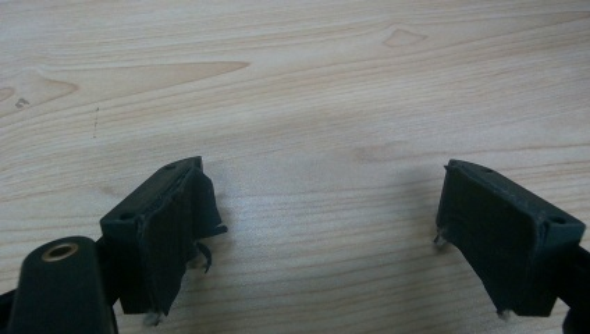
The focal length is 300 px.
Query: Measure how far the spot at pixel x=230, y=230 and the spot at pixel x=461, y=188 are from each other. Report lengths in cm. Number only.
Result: 7.2
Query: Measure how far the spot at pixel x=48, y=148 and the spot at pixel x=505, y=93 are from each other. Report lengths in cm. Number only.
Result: 19.0
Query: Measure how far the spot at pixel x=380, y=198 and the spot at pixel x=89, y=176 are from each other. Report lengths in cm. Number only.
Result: 10.7
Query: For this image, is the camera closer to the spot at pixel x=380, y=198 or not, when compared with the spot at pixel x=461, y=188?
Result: No
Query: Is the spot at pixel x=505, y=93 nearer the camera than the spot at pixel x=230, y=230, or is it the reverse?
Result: spot at pixel x=230, y=230
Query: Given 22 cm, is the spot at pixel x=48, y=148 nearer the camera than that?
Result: Yes
